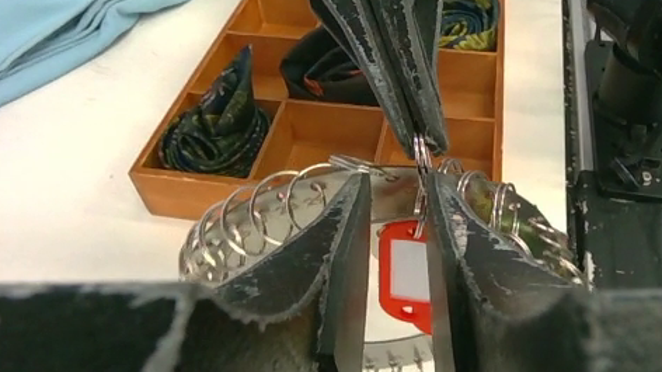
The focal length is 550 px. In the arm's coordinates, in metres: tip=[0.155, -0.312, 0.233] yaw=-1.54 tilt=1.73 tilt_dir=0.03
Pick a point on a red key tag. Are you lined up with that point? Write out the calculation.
Red key tag: at (394, 250)
Spot straight below the gripper: (397, 195)
Gap right in the picture ≈ -0.001 m
Gap up in the picture ≈ -0.007 m
Picture right, in the arm's axes = (cos(yaw), sin(yaw)) = (cos(-1.54), sin(-1.54)) = (0.031, -1.000)
Picture up, in the arm's axes = (-sin(yaw), cos(yaw)) = (1.000, 0.031)
Move = gap right × picture right + gap up × picture up = -0.001 × (0.031, -1.000) + (-0.007) × (1.000, 0.031) = (-0.007, 0.001) m
Goal = tip + move = (0.155, -0.312) + (-0.007, 0.001) = (0.148, -0.311) m
Distance to move = √((-0.007)² + 0.001²) = 0.007 m
Lined up (within 0.02 m)? 0.007 < 0.02, so yes
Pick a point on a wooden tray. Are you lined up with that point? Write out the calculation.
Wooden tray: at (310, 131)
Spot straight below the gripper: (397, 195)
Gap right in the picture ≈ -0.082 m
Gap up in the picture ≈ 0.227 m
Picture right, in the arm's axes = (cos(yaw), sin(yaw)) = (cos(-1.54), sin(-1.54)) = (0.031, -1.000)
Picture up, in the arm's axes = (-sin(yaw), cos(yaw)) = (1.000, 0.031)
Move = gap right × picture right + gap up × picture up = -0.082 × (0.031, -1.000) + 0.227 × (1.000, 0.031) = (0.224, 0.089) m
Goal = tip + move = (0.155, -0.312) + (0.224, 0.089) = (0.379, -0.223) m
Distance to move = √(0.224² + 0.089²) = 0.241 m
Lined up (within 0.02 m)? 0.241 ≥ 0.02, so no
